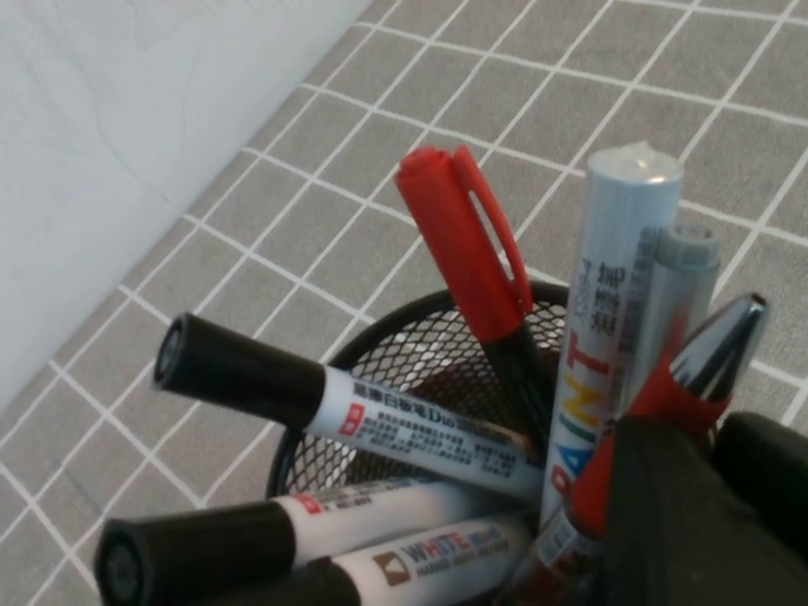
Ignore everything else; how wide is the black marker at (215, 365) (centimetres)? Roughly 1.3 centimetres.
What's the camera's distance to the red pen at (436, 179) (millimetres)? Close to 141 millimetres.
